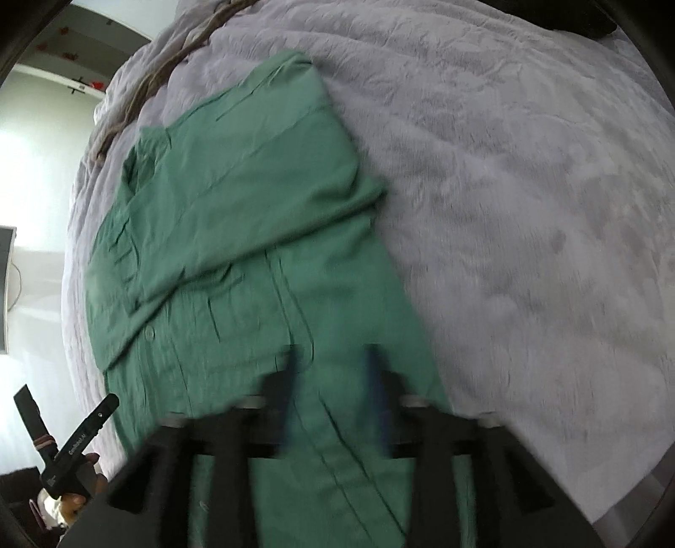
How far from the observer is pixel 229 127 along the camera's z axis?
0.643ft

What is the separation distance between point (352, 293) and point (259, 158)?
0.417 ft

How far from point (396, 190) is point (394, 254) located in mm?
42

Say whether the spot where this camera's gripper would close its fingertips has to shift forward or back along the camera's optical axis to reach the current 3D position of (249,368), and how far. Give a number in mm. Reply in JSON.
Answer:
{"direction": "forward", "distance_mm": 46}

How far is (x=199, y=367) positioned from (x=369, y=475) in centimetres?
16.7

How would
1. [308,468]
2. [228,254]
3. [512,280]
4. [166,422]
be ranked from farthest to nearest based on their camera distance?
[228,254]
[308,468]
[512,280]
[166,422]

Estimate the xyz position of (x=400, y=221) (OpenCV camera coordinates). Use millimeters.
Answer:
(42, -40, 151)

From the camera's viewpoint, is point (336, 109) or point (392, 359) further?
point (336, 109)

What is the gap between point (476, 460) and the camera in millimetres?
54

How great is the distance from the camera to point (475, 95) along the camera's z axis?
0.12 m

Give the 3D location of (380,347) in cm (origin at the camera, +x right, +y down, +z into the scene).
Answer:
(2.4, 3.0, 12.7)

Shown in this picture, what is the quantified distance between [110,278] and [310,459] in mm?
365

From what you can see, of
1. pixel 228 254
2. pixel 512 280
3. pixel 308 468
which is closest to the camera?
pixel 512 280

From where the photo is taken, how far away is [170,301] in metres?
0.23

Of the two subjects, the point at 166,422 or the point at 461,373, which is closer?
the point at 166,422

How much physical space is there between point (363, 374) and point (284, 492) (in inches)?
4.71

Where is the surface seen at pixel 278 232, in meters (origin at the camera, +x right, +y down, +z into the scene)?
(-0.034, -0.035, 0.162)

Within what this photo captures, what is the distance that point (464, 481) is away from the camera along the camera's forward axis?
100mm

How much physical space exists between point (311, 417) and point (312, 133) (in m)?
0.19

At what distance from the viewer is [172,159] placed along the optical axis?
0.24 meters

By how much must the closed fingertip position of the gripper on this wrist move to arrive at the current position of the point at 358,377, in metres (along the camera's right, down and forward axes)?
(0.013, 0.012, 0.004)

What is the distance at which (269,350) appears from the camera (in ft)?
0.55

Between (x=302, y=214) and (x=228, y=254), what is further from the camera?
(x=228, y=254)

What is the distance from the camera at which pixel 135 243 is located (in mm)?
267

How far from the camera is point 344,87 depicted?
0.17 metres

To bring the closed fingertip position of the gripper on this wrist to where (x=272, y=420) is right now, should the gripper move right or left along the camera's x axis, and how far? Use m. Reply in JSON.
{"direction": "left", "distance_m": 0.019}

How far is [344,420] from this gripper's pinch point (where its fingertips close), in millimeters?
41
